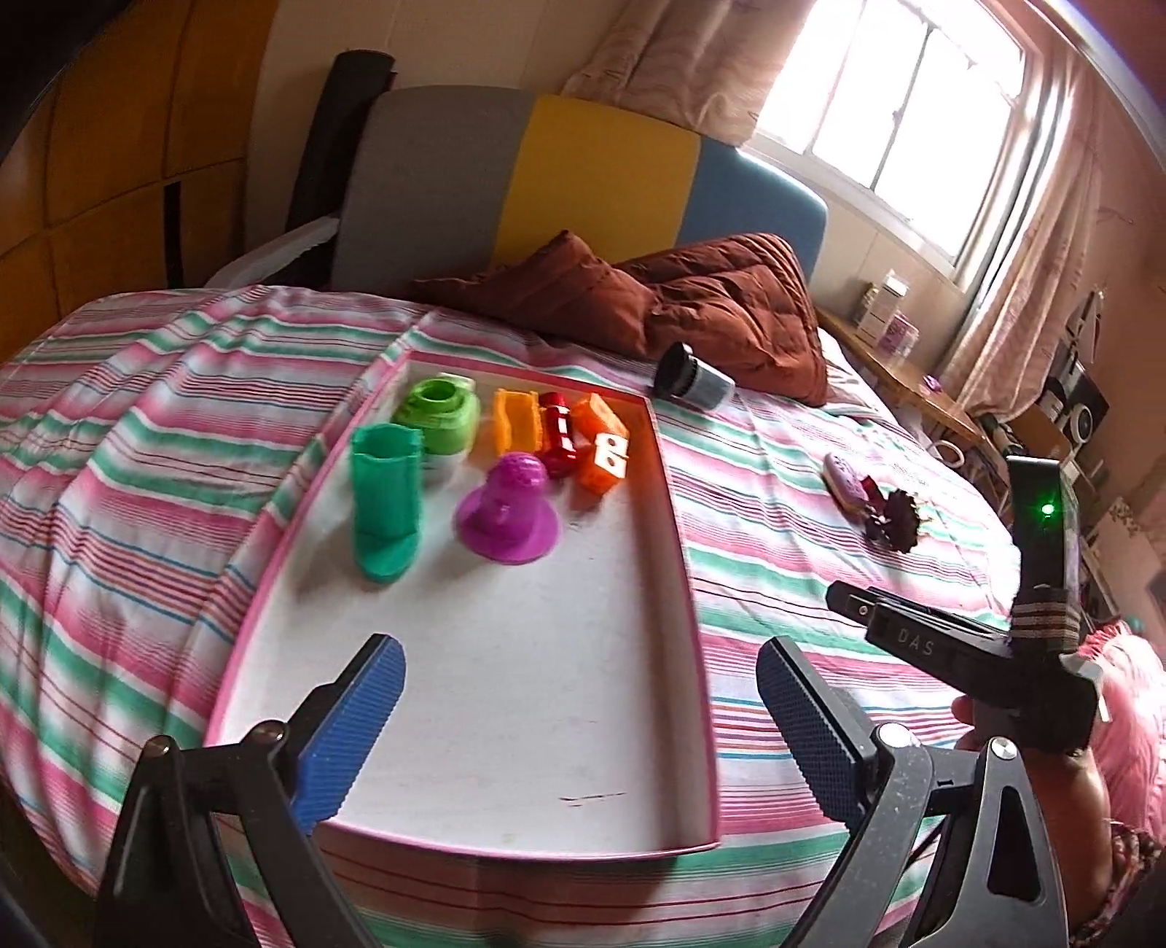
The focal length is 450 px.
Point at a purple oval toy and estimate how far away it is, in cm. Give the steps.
Location: (508, 521)
Edges: (479, 554), (548, 478)
Span in pixels = √((548 - 479)² + (554 - 478)²) = 103 px
Actual span ≈ 5.3 cm
Depth = focal length · actual span / span in pixels = 450 · 5.3 / 103 = 23.2 cm
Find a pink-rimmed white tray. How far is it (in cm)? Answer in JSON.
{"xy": [552, 725], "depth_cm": 17.5}
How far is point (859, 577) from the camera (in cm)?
31.8
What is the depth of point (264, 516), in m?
0.195
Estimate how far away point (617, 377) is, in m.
0.419
